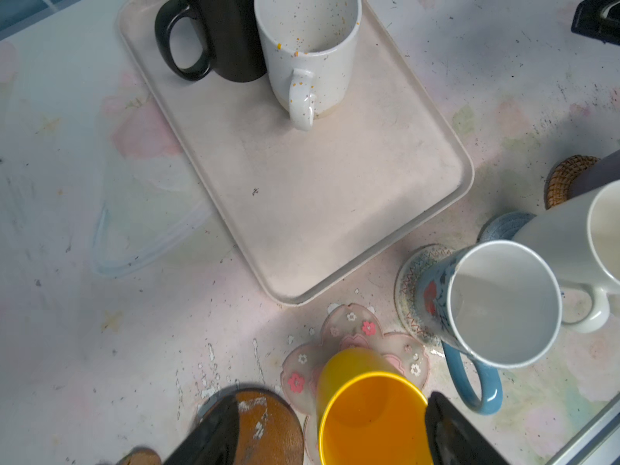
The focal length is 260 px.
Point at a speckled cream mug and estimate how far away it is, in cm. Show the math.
Position in the image: (308, 33)
Opposite edges: (266, 65), (352, 65)
Apparent size = 352 - 266 = 86 px
Actual size ≈ 7.8 cm
Distance from the camera = focal length * actual size / apparent size = 260 * 7.8 / 86 = 23.6 cm
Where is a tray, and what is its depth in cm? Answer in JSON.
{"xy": [319, 196], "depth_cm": 29.5}
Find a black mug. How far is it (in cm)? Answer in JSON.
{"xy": [223, 20], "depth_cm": 23.7}
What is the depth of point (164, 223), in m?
0.284
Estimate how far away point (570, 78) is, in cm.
33.7
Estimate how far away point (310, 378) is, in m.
0.272
